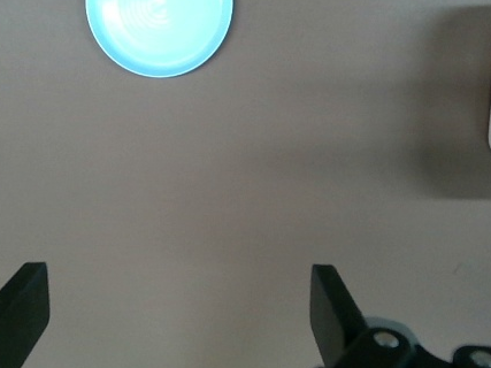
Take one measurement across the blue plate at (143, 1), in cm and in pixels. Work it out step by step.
Real size ≈ 18.4 cm
Edges: (86, 1), (232, 1)
Size in the image = 232 - 86 = 146 px
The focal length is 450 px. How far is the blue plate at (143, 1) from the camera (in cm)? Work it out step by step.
Distance from the camera = focal length * real size / size in the image = 450 * 18.4 / 146 = 56.7 cm
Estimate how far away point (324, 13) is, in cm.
57.0
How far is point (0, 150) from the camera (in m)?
0.616
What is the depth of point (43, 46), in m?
0.590
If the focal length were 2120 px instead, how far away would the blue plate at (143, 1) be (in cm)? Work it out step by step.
Distance from the camera = focal length * real size / size in the image = 2120 * 18.4 / 146 = 267.2 cm
